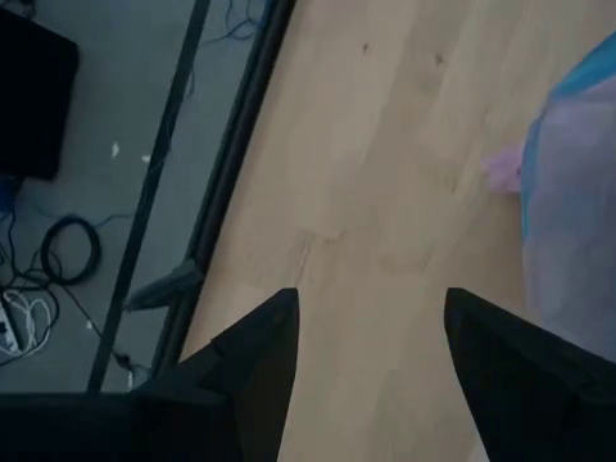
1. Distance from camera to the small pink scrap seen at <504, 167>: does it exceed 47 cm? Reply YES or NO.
NO.
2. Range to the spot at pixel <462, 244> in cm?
34.2 cm.
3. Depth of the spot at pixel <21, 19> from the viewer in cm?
160.1 cm.
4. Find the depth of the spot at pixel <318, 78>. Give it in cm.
40.5 cm.
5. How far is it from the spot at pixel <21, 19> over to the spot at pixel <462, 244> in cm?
189.8 cm.
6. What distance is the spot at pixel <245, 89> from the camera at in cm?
42.4 cm.
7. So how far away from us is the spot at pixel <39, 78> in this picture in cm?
171.8 cm.
